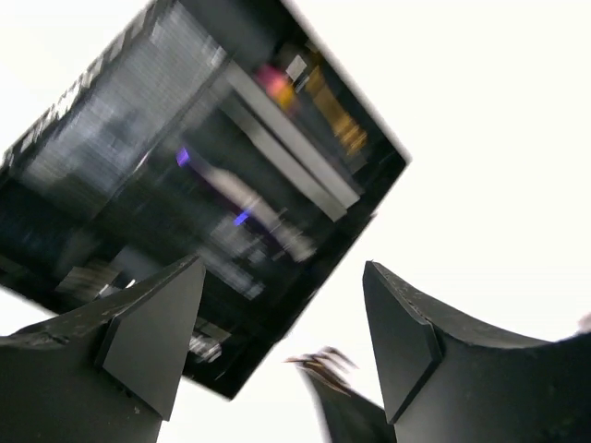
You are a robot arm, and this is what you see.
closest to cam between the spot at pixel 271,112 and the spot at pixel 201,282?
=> the spot at pixel 201,282
